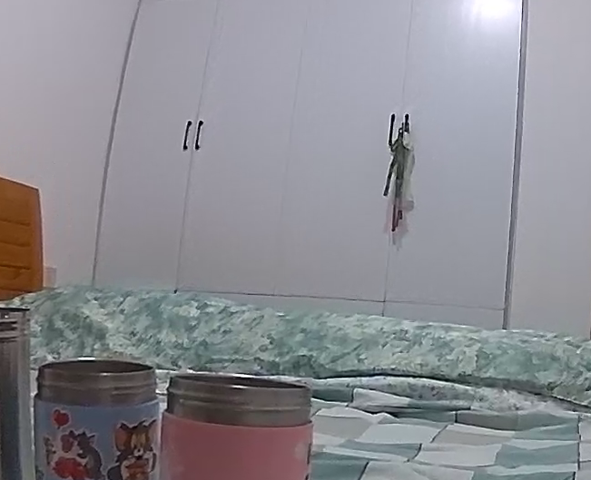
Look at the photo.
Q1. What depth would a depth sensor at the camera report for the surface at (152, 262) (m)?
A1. 2.80

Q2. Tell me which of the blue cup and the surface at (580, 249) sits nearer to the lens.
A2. blue cup

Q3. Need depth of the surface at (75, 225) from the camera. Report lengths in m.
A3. 2.79

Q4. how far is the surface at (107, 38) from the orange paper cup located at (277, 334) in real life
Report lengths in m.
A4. Can't see any orange paper cup

